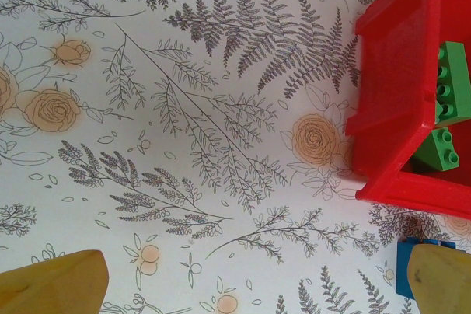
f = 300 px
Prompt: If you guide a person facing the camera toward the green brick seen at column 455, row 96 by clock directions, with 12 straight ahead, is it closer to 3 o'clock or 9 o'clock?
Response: 9 o'clock

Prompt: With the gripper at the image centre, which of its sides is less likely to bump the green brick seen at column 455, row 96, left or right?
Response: left

